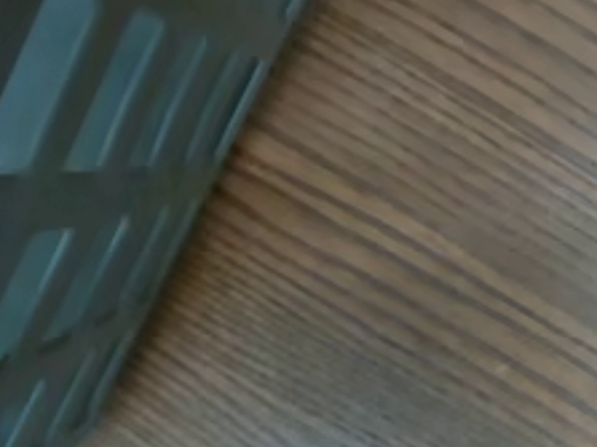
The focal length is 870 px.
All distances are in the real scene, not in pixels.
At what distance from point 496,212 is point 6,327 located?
13.4 centimetres

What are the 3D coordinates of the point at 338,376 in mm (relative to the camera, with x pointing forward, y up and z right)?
(256, -45, 12)

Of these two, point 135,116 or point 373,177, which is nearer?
point 135,116

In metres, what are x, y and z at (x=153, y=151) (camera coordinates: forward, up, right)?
(0.190, 0.014, -0.028)

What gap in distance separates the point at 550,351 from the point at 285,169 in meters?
0.092

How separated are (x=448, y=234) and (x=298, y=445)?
78 millimetres

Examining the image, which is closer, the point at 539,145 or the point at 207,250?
the point at 539,145

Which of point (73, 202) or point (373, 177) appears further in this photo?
point (373, 177)

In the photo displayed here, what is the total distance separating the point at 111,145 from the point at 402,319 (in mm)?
113

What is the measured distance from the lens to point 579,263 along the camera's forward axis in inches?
9.24

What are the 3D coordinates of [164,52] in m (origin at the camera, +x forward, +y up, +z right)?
(0.165, 0.030, -0.023)

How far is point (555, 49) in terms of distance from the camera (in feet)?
0.771

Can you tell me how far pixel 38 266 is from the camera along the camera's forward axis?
0.160 meters

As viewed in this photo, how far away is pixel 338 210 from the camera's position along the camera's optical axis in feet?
0.834

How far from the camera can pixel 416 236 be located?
9.76 inches

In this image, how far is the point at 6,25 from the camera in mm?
109

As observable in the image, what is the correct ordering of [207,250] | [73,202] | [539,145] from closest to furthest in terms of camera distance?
[73,202] < [539,145] < [207,250]

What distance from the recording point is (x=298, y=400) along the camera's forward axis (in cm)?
26.0

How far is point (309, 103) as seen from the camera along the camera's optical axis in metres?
0.255

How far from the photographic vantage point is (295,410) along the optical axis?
0.260m

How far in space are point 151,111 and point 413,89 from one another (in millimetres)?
95

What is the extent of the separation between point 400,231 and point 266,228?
0.039 metres

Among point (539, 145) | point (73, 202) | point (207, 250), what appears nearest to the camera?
point (73, 202)
